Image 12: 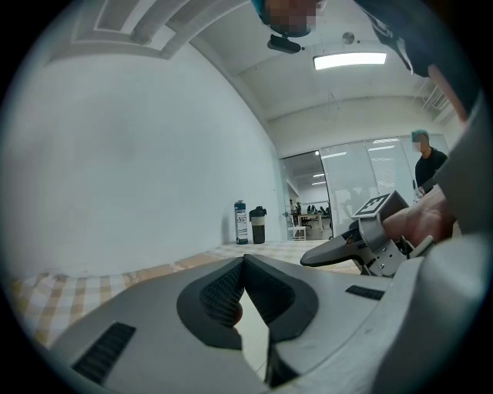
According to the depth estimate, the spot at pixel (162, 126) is 0.4 m from the camera.
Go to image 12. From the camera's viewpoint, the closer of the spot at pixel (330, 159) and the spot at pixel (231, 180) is the spot at pixel (231, 180).
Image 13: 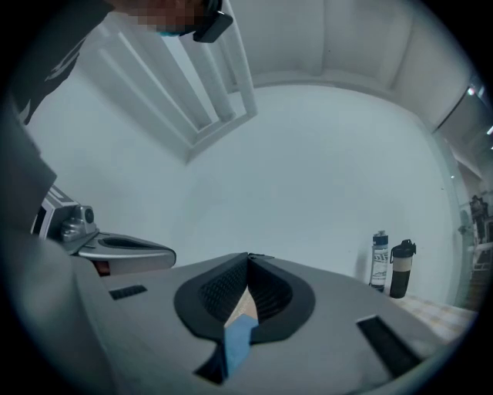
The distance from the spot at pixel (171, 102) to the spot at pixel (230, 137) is 0.5 m.
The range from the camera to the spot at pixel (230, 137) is 0.7 m.
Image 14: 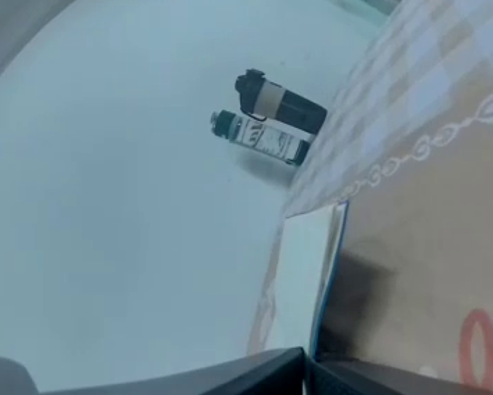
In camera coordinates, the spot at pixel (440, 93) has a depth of 0.1 m.
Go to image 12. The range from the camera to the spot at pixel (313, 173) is 3.1 m.
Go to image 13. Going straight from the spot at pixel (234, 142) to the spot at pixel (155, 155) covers 0.5 m.
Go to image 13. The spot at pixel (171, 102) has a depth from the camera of 0.6 m.
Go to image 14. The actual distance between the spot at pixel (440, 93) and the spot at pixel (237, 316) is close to 0.5 m.
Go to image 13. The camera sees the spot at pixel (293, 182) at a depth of 0.5 m.
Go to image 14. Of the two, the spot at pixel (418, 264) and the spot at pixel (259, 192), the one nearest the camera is the spot at pixel (418, 264).
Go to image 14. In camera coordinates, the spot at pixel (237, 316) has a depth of 0.5 m.
